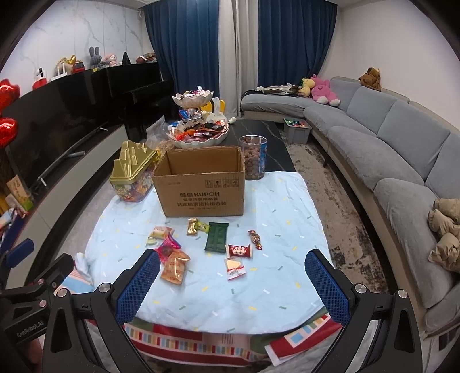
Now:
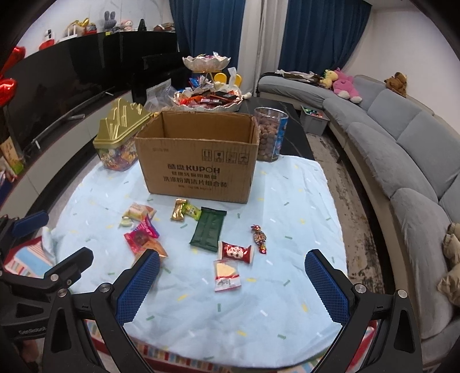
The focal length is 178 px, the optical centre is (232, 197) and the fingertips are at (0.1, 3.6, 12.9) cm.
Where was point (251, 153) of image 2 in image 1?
[240, 178]
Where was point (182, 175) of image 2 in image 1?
[192, 200]
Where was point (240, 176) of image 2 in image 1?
[235, 196]
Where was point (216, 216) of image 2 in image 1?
[221, 227]
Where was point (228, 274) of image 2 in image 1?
[236, 267]
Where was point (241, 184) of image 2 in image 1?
[236, 202]
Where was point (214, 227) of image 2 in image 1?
[221, 235]
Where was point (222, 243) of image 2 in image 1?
[228, 246]
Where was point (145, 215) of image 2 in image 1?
[167, 233]
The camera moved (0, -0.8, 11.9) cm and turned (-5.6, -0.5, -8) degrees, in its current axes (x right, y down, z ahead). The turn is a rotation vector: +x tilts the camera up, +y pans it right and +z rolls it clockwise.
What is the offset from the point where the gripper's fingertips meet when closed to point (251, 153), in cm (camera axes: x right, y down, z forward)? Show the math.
In image 1: (240, 178)
Lens distortion: small
Without the rotation = (240, 178) rotated by (5.6, 0.5, 8) degrees = (246, 162)
Shift in y = 162 − 153 = 9 px, too small to triangulate
Depth ≈ 29.1 cm
Right of the camera ≈ 3.1 cm
Down from the camera ≈ -7.4 cm
From the fingertips = (right, down, depth) − fingertips = (3.1, -7.4, 29.1) − (0.1, 3.6, 12.9) = (3.0, -11.0, 16.2) cm
Between the fingers? no
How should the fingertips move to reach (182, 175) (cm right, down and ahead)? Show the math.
In image 1: (192, 200)
Lens distortion: small
Without the rotation = (192, 200) rotated by (5.6, 0.5, 8) degrees = (195, 177)
Shift in x = 195 − 182 = 13 px
Pixels from centre = 195 − 232 = -37 px
Depth = (focal length × move right − pixels from centre × move ahead) / shift = (178 × 0 − (-37) × 11.9) / 13 = (0 − (-440.3)) / 13 = 440.3 / 13 = 33.9 cm
Right of the camera ≈ -9.8 cm
Down from the camera ≈ -4.3 cm
From the fingertips = (right, down, depth) − fingertips = (-9.8, -4.3, 33.9) − (0.1, 3.6, 12.9) = (-9.9, -7.9, 21.0) cm
Between the fingers? no
